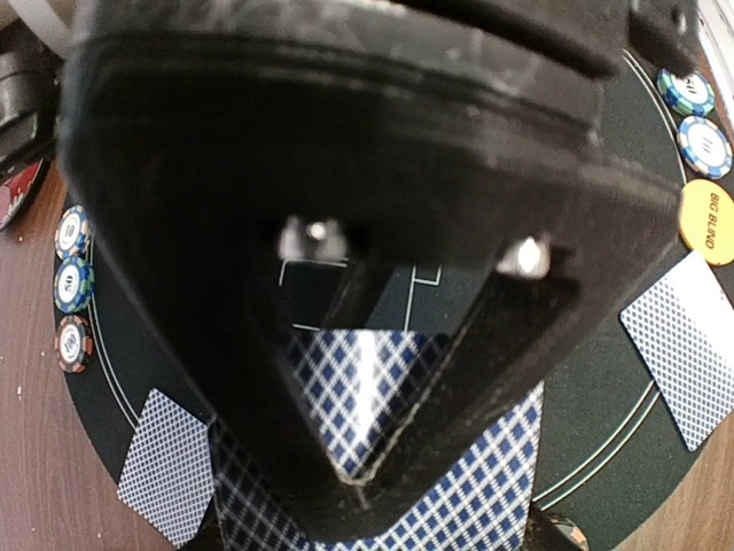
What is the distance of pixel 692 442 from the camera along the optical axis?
139 mm

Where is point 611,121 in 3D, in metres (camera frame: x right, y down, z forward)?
(0.132, -0.093, 0.176)

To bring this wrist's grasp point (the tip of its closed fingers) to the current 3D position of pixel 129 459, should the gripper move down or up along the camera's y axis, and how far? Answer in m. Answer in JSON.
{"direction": "down", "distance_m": 0.051}

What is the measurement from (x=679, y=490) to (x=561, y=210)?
208mm

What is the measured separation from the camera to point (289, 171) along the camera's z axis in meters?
0.027

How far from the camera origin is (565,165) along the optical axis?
0.101 feet

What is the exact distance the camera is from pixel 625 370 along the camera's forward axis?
15.5 cm

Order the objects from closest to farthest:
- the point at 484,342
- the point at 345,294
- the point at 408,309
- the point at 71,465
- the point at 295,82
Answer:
the point at 295,82 → the point at 484,342 → the point at 345,294 → the point at 408,309 → the point at 71,465

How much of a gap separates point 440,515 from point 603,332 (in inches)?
5.38

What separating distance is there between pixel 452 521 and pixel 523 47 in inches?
2.92

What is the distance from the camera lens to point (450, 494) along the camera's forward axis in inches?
2.49

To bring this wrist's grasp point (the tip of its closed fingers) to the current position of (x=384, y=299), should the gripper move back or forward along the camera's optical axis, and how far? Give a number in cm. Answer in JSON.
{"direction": "forward", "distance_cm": 8.8}

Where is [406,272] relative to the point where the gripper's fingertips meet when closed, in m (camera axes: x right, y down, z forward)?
(0.013, -0.060, 0.088)

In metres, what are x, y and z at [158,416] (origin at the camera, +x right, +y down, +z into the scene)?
(-0.124, 0.073, 0.188)

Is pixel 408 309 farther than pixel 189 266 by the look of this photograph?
Yes

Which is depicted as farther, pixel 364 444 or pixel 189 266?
pixel 364 444

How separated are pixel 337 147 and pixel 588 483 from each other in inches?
7.46

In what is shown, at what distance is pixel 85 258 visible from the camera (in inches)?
8.70

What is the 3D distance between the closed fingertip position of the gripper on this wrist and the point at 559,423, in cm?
10.4

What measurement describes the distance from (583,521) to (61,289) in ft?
1.140

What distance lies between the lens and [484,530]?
62 mm

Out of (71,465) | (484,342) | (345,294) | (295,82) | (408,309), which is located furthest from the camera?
(71,465)

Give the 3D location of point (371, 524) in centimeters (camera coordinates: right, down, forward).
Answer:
(-0.1, 4.4, 6.2)

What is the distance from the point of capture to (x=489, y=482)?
63 millimetres

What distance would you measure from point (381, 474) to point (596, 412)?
140mm

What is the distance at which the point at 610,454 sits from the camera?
14.9 cm
